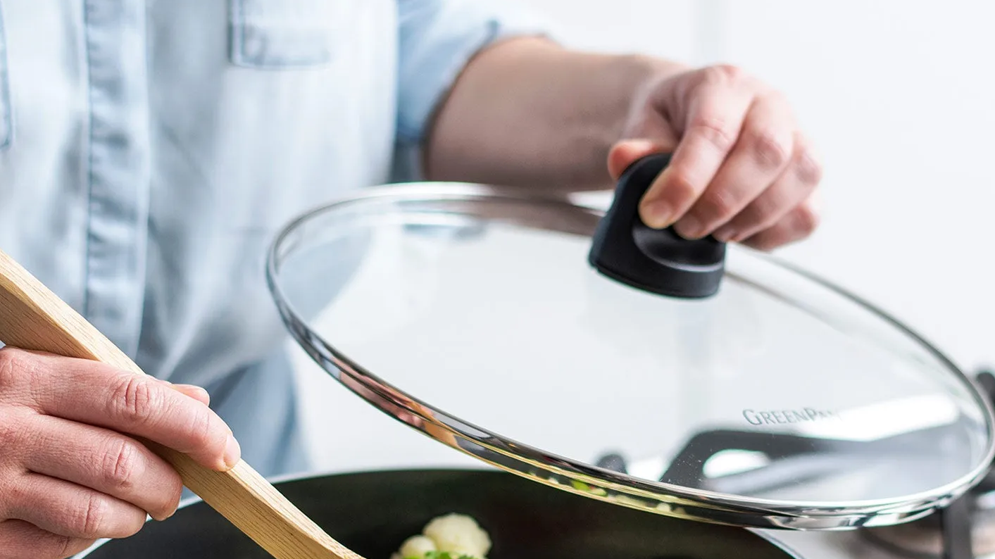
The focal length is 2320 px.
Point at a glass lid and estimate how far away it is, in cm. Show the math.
Pixel: (626, 359)
Endpoints: (269, 260), (989, 457)
Apparent size = sqrt((989 - 269)^2 + (457 - 260)^2) = 746 px
True size ≈ 28.7 cm
Distance = focal length * true size / apparent size = 2320 * 28.7 / 746 = 89.3 cm
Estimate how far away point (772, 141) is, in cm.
91.2
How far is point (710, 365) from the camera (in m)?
0.90
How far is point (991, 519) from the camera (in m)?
1.04
